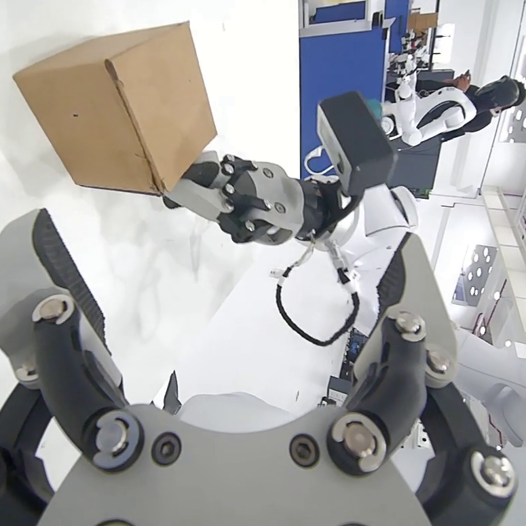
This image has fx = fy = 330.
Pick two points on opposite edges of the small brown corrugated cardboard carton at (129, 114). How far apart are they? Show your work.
True size ≈ 11.1 cm
Opposite edges: (47, 136), (206, 95)
Apparent size = √((206 − 47)² + (136 − 95)²) = 164 px
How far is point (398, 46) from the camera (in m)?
2.274
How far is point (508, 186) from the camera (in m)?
5.758
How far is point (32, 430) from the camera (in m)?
0.072
